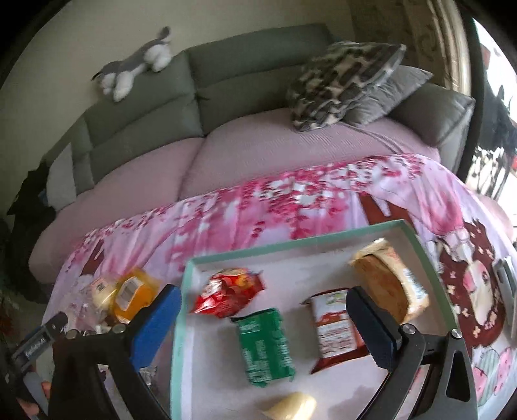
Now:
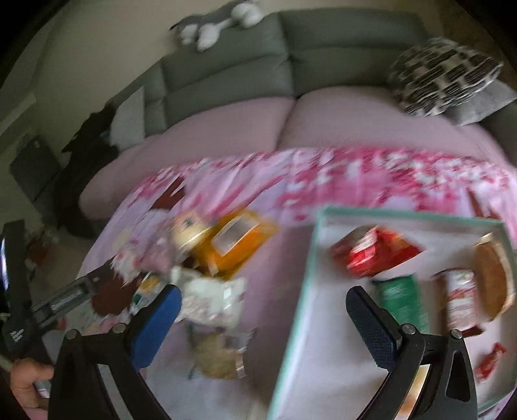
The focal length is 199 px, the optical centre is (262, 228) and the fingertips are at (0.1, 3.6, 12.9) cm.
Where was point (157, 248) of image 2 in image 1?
[85, 311]
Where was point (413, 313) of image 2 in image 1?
[270, 345]
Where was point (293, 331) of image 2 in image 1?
[170, 366]
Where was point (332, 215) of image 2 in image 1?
[199, 264]
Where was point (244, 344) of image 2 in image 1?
[149, 380]
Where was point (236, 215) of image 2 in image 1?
[129, 277]
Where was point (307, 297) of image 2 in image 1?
[180, 339]
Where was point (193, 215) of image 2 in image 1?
[103, 280]
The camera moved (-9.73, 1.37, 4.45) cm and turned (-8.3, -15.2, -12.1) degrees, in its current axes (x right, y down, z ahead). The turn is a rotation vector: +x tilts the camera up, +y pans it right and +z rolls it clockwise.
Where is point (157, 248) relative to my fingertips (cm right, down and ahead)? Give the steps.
Same point in image 1: (85, 311)
Lens distortion: too large to triangulate
Depth ≈ 25.2 cm
Right of the camera ≈ -14.7 cm
Down from the camera ≈ 2.9 cm
From the fingertips = (right, down, depth) − fingertips = (-14.7, 2.9, 25.2) − (0.1, 3.6, 12.9) = (-14.8, -0.7, 12.3) cm
Would the fingertips close on that exact spot? no
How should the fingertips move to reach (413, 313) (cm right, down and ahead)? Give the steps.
Same point in image 1: (270, 345)
Lens distortion: too large to triangulate
Depth ≈ 12.2 cm
Right of the camera ≈ 12.9 cm
Down from the camera ≈ 7.3 cm
From the fingertips = (right, down, depth) − fingertips = (12.9, 7.3, 12.2) − (0.1, 3.6, 12.9) = (12.8, 3.7, -0.7) cm
Would the fingertips close on that exact spot? no
